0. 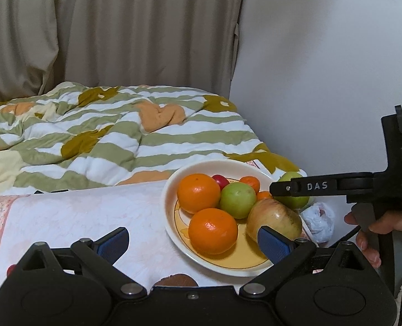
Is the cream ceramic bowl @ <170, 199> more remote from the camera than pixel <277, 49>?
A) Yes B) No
B

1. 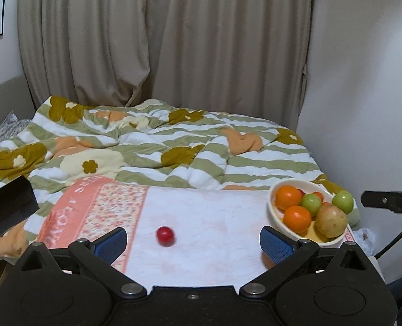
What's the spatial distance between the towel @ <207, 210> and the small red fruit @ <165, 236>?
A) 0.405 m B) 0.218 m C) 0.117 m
C

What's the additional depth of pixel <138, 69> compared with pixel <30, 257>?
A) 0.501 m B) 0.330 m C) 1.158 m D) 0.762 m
C

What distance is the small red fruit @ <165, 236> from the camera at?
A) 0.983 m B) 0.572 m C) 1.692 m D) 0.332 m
D

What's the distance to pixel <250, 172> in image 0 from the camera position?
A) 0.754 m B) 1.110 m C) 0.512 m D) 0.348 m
D

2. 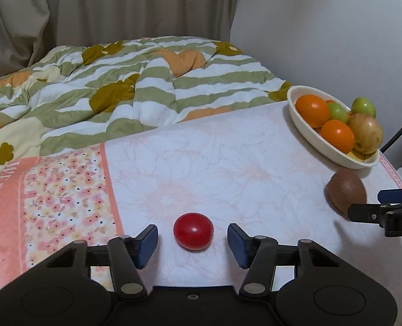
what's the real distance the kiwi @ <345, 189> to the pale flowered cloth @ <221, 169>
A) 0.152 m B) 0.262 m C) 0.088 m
A

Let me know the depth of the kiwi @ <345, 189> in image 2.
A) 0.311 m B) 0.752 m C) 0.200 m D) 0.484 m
C

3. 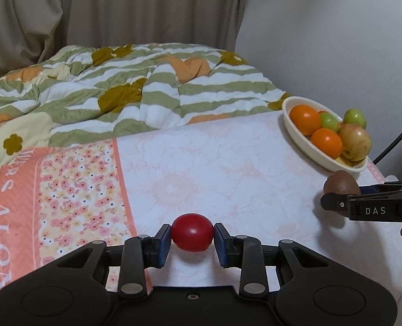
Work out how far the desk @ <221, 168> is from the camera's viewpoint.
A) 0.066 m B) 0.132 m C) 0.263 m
C

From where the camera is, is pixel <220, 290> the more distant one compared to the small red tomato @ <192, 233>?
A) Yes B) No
B

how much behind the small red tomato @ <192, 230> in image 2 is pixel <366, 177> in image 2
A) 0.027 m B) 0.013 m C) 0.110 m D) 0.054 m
C

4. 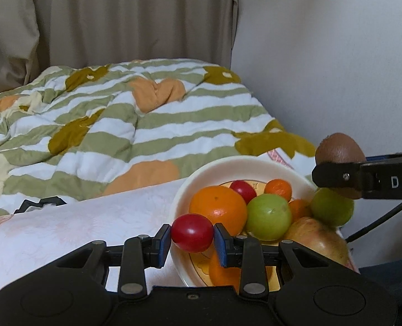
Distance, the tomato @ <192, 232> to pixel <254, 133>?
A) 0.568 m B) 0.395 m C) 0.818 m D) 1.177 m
A

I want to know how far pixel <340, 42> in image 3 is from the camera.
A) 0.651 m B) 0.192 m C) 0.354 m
A

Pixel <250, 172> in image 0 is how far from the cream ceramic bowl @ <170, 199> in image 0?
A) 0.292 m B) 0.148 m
B

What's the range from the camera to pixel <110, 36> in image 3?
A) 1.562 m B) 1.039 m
B

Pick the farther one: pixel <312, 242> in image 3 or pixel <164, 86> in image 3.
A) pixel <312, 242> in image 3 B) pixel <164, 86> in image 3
B

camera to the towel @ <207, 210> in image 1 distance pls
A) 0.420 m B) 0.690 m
A

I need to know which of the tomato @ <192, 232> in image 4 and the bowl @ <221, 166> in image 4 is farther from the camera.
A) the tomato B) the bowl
B

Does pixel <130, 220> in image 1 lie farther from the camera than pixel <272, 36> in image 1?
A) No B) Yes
A

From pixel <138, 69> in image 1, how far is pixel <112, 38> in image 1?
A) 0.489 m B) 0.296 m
B

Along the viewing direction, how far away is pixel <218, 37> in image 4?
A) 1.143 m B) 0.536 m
A

